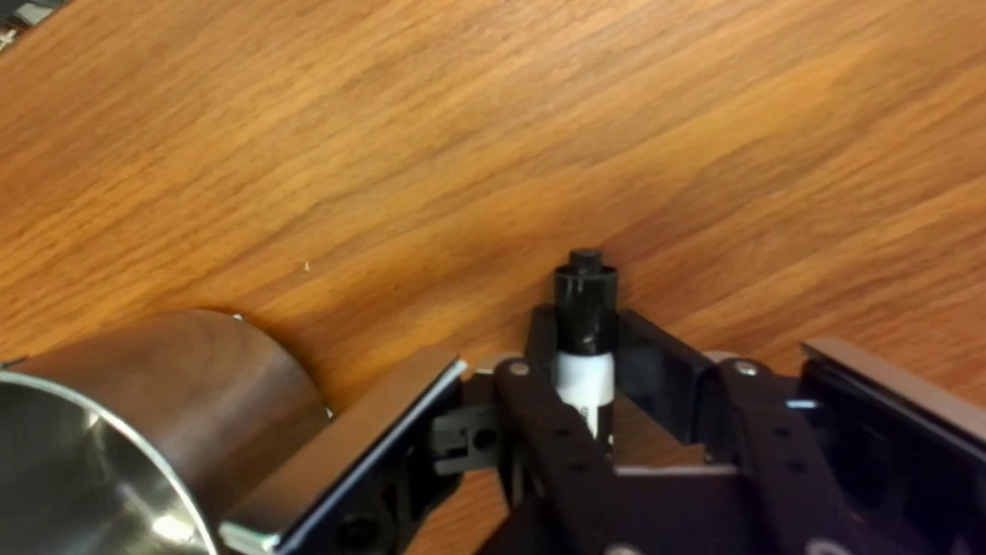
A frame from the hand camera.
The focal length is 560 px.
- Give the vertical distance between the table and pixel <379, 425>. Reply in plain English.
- Relative to the table, the height of pixel <379, 425> is 7.6 cm.
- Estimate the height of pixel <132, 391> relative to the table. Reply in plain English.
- Measured up from the table, pixel <132, 391> is at 6.2 cm.
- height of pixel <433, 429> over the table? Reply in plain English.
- Measured up from the table, pixel <433, 429> is at 6.5 cm.
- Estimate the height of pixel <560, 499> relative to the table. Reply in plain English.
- Relative to the table, the height of pixel <560, 499> is 9.9 cm.
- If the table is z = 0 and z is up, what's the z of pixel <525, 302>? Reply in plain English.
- Relative to the table, the height of pixel <525, 302> is 0.0 cm.
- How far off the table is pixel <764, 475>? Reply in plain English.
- Relative to the table, the height of pixel <764, 475> is 9.3 cm.
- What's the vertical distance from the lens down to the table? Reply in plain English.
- The camera is 17.0 cm above the table.
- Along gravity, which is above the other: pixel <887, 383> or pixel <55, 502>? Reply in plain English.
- The one that's higher is pixel <887, 383>.
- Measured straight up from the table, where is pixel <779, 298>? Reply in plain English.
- Pixel <779, 298> is 0.0 cm above the table.
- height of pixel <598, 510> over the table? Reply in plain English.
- Measured up from the table, pixel <598, 510> is at 10.1 cm.
